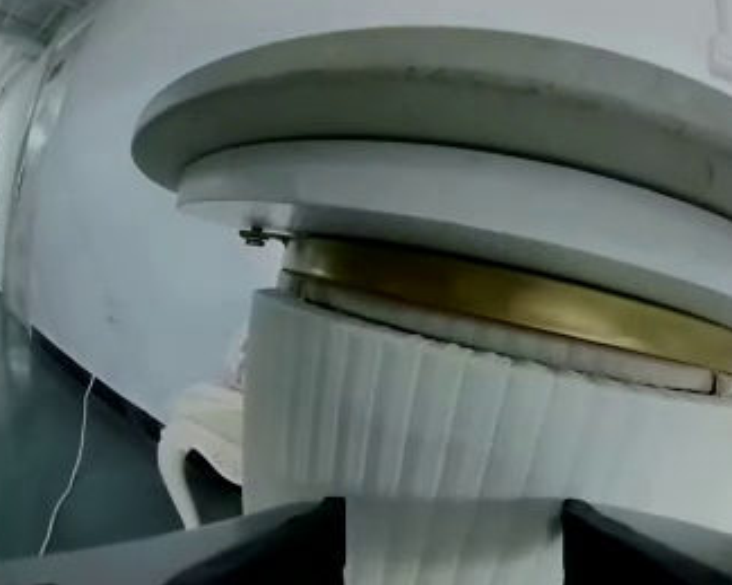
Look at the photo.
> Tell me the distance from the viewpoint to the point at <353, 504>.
9.2 centimeters
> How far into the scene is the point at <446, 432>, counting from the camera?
8.1 centimeters
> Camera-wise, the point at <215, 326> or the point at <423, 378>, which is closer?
the point at <423, 378>
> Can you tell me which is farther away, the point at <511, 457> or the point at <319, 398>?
the point at <319, 398>
